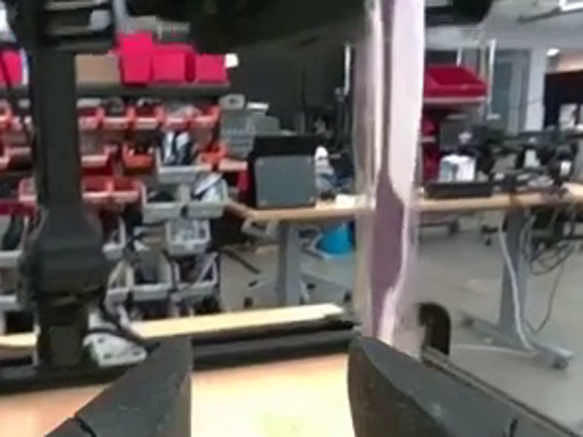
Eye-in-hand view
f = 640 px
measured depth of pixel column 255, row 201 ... 2.24 m
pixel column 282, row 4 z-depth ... 0.19 m
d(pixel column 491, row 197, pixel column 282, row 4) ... 2.56 m
